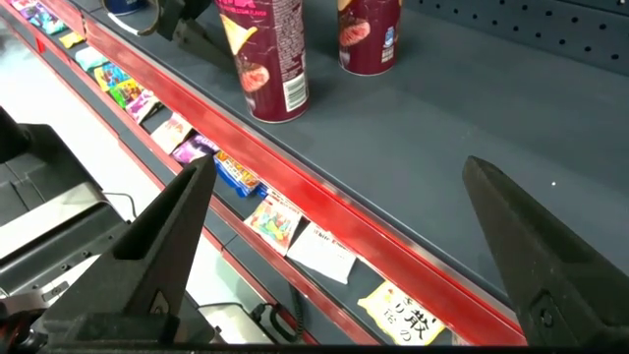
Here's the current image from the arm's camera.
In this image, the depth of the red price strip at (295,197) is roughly 30 cm.
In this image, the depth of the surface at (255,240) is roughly 73 cm.
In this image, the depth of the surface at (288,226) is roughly 69 cm.
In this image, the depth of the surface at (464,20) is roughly 40 cm.
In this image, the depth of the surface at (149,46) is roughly 44 cm.
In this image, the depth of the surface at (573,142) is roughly 28 cm.
